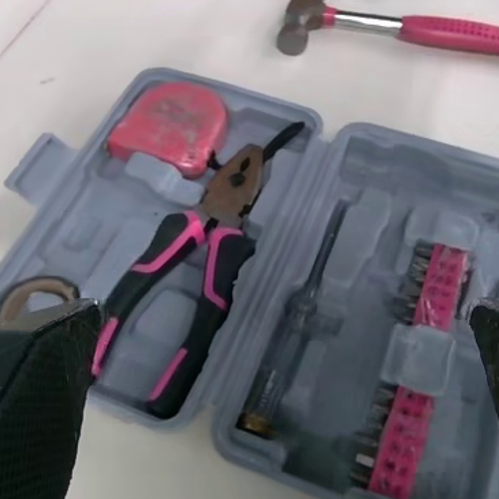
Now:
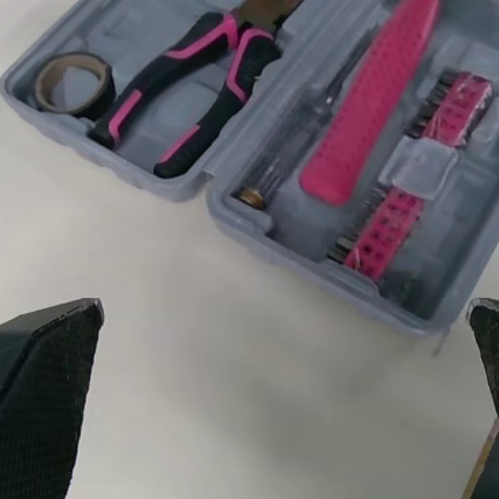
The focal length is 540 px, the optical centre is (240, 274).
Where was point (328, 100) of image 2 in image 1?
[311, 294]
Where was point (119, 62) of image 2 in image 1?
[86, 281]
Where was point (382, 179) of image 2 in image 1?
[385, 377]
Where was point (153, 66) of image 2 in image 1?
[123, 284]
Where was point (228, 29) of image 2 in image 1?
[195, 231]
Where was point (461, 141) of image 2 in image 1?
[453, 322]
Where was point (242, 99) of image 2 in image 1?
[224, 308]
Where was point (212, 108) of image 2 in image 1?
[195, 323]
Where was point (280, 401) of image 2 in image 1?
out of view
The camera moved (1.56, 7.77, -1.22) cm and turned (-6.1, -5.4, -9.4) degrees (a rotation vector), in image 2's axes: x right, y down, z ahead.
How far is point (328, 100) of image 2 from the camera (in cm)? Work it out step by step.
In image 1: (311, 294)
Lens distortion: small
With the camera's turn undone = (311, 294) rotated by (6.1, 5.4, 9.4) degrees = (364, 252)
Parallax in y = 252 - 100 = 152 px
Pixels from centre = 252 - 274 = -22 px
Depth = (focal length * move down - pixels from centre * move ahead) / parallax = (540 * 7.77 - (-22) * (-1.22)) / 152 = (4195.8 - 26.84) / 152 = 4168.96 / 152 = 27.4 cm
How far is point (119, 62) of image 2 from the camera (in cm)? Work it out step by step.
In image 1: (86, 281)
Lens distortion: small
With the camera's turn undone = (86, 281) rotated by (6.1, 5.4, 9.4) degrees = (144, 203)
Parallax in y = 203 - 62 = 141 px
Pixels from centre = 203 - 274 = -71 px
Depth = (focal length * move down - pixels from centre * move ahead) / parallax = (540 * 7.77 - (-71) * (-1.22)) / 141 = (4195.8 - 86.62) / 141 = 4109.18 / 141 = 29.1 cm
